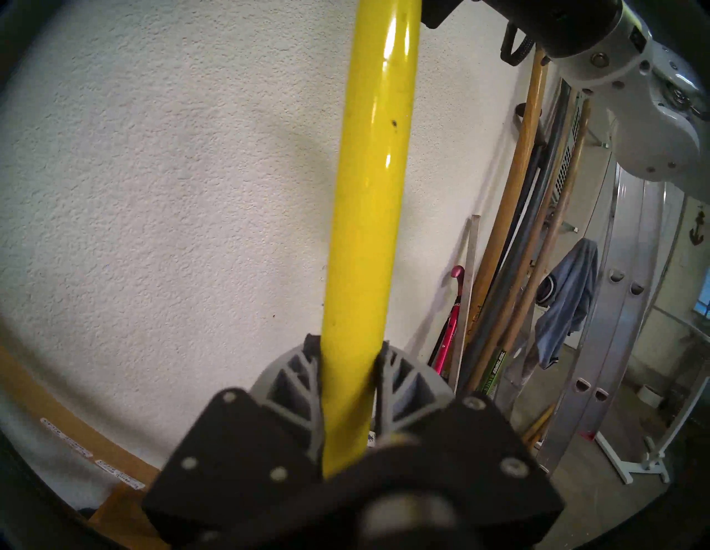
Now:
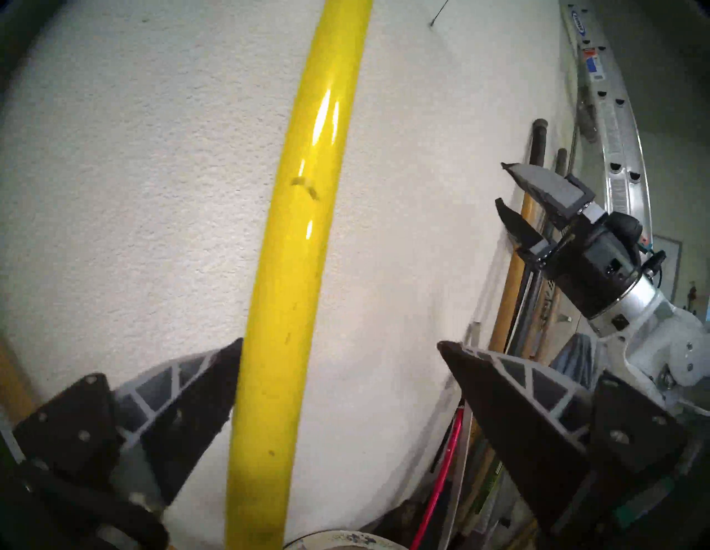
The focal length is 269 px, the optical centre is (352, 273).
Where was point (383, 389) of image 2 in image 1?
hidden
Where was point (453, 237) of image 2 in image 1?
[449, 108]
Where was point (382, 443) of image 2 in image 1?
hidden
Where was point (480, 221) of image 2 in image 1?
[482, 95]
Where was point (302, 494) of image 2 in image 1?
hidden
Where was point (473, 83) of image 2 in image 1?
out of view
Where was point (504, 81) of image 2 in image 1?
out of view
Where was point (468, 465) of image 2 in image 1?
[464, 364]
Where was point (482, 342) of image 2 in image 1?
[482, 240]
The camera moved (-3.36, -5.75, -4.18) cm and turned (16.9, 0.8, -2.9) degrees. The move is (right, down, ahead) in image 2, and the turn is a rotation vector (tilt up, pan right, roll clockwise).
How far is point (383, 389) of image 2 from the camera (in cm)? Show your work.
Match in image 1: hidden, so can't triangulate
Depth by eye ≈ 45.2 cm
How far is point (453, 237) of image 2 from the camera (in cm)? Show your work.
Match in image 1: (449, 108)
Lens distortion: too large to triangulate
Depth by eye ≈ 49.4 cm
